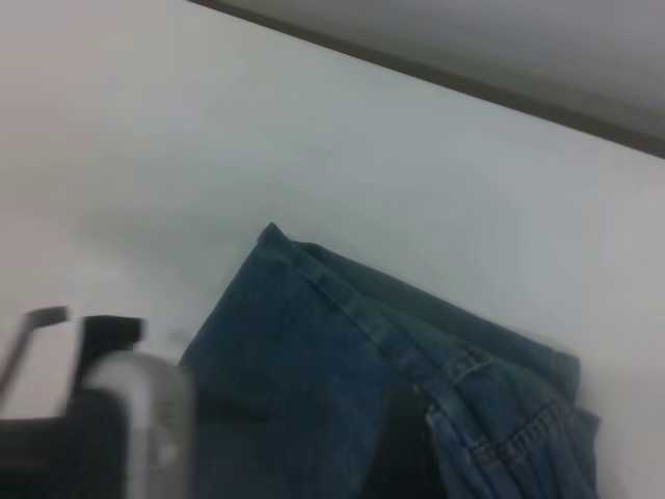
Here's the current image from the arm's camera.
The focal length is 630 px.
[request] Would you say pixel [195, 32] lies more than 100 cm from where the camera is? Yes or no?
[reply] no
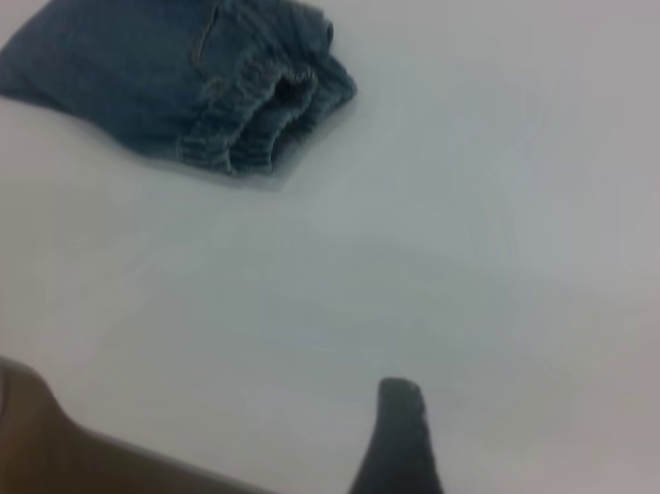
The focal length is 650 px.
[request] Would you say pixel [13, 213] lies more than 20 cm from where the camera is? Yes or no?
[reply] yes
